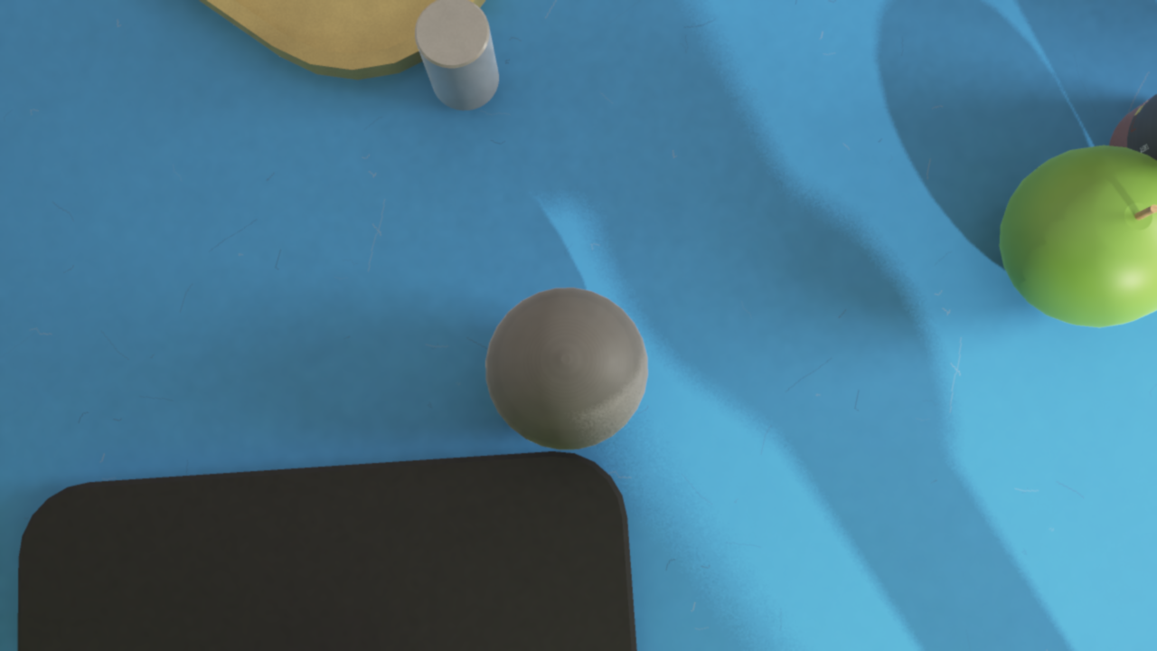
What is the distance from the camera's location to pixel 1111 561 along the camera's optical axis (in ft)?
1.303

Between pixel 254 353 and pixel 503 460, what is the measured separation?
10.4 cm

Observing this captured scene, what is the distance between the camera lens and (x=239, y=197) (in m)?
0.419

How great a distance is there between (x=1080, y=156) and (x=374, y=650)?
299 mm

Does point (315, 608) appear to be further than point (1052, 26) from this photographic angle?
No

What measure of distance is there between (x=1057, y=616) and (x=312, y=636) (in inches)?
10.57

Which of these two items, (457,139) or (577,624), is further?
(457,139)

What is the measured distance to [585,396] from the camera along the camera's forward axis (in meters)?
0.353

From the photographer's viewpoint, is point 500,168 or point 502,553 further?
point 500,168

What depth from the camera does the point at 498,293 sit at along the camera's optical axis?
0.413m

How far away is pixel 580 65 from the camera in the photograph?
42.6cm

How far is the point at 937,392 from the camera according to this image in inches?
16.01

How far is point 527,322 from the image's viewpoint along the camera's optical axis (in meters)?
0.360

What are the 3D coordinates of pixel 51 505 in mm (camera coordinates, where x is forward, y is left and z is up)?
(392, 190, -65)

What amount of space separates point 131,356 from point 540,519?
16.7 cm

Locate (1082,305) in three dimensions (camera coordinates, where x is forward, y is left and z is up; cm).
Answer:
(36.9, -17.1, 0.7)

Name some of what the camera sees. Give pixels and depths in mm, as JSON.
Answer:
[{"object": "ball", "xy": [566, 368], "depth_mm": 352}]

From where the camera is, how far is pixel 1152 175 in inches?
14.24
